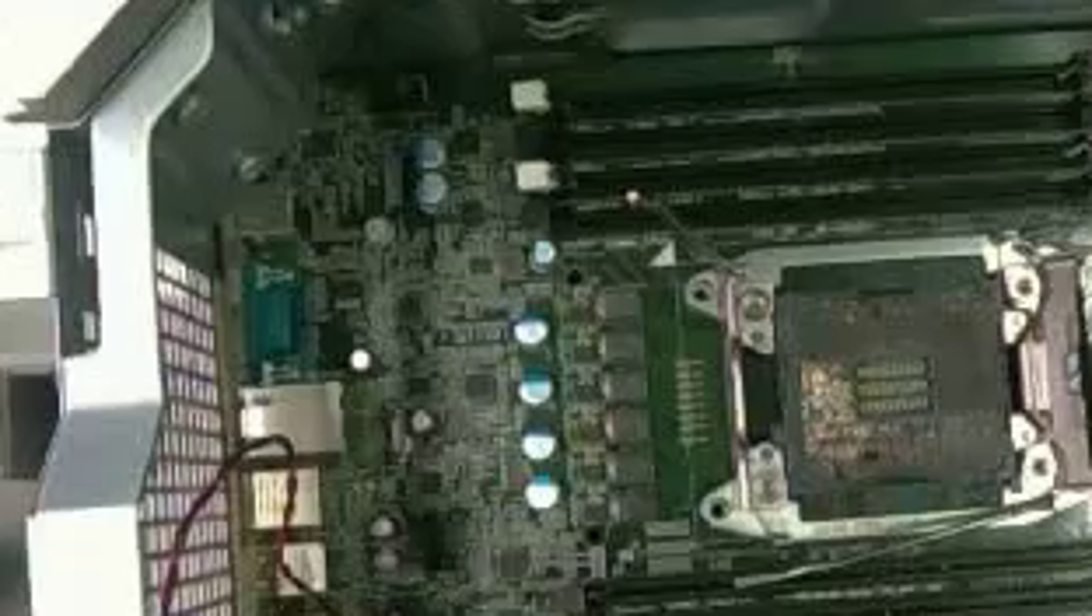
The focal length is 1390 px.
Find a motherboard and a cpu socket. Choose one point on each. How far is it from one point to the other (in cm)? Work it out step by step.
Motherboard: pixel (834, 488), depth ≈ 35.6 cm
Cpu socket: pixel (904, 372), depth ≈ 35.9 cm
Difference across the image ≈ 3.5 cm
Depth difference = 35.9 - 35.6 = 0.3 cm
Distance = √(difference across the image² + depth difference²) = √(3.5² + 0.3²) = 3.5 cm
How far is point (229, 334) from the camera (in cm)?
33.1
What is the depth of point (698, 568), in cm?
35.5
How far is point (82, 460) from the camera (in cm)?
21.3
